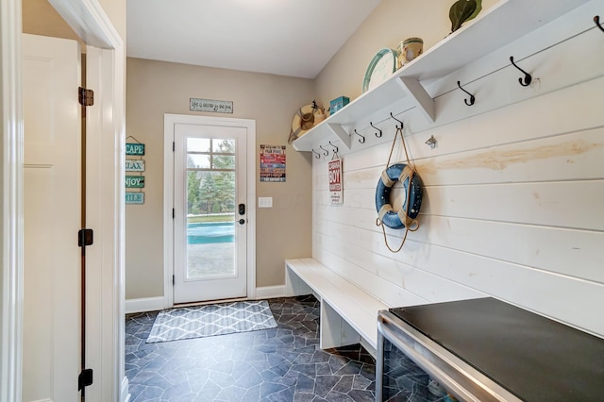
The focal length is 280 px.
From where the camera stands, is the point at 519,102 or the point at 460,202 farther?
the point at 460,202

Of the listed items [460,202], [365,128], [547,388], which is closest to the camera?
[547,388]

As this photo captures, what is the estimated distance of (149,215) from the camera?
2945mm

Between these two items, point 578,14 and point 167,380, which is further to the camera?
point 167,380

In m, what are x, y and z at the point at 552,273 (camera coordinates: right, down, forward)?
(0.85, 0.25, 0.94)

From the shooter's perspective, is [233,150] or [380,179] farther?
[233,150]

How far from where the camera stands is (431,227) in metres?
1.48

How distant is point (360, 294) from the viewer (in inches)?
83.0

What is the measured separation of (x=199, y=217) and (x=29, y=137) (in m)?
1.81

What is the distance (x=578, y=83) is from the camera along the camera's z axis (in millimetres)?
872

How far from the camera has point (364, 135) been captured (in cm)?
218

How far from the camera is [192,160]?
3068mm

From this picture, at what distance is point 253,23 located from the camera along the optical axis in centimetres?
232

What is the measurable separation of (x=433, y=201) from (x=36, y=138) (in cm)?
204

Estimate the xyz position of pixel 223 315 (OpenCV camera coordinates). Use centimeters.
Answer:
(-81, 118, 282)

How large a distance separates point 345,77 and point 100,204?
2.25m

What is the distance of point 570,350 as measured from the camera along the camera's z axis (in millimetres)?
723

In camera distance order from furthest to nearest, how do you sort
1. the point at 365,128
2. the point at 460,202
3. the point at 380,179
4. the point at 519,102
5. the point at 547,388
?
the point at 365,128, the point at 380,179, the point at 460,202, the point at 519,102, the point at 547,388

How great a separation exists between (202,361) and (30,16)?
7.77 feet

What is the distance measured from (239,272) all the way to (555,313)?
2.83 metres

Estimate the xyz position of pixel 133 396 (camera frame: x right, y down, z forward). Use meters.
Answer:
(-1.05, 1.22, 1.71)

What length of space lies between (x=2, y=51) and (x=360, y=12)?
225 cm

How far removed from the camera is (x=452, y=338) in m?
0.79
